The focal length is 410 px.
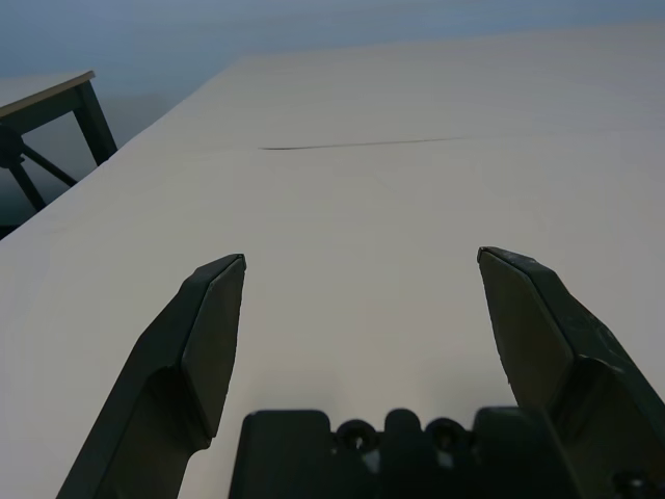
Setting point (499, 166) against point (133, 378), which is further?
point (499, 166)

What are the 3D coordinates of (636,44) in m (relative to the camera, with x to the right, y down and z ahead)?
(0.511, -0.352, 0.688)

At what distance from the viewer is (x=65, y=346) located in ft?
0.730

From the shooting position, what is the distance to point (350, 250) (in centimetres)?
28.1

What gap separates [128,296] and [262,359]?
0.108 m

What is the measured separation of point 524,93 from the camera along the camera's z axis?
55.0 centimetres

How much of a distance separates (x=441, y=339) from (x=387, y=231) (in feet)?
0.356

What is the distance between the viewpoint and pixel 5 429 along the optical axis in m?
0.181

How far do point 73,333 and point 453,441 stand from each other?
236mm

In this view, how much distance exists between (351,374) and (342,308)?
0.047 metres

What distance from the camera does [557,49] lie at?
72.3 centimetres

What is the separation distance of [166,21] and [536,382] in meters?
1.270

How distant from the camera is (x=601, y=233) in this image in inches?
10.72

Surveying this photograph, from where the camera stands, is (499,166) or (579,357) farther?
(499,166)

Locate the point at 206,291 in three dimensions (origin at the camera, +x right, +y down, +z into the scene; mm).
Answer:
(-30, 9, 96)

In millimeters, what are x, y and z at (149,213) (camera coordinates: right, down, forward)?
(-159, -34, 352)

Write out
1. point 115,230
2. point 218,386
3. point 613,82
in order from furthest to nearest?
point 613,82 > point 115,230 > point 218,386

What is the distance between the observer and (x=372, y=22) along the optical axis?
94.1 cm

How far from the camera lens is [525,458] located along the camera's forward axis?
6.1cm

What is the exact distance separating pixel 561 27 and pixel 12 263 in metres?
1.059

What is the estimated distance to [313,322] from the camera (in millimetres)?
224

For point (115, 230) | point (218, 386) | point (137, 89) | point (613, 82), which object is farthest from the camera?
point (137, 89)

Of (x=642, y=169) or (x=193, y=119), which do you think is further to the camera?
(x=193, y=119)
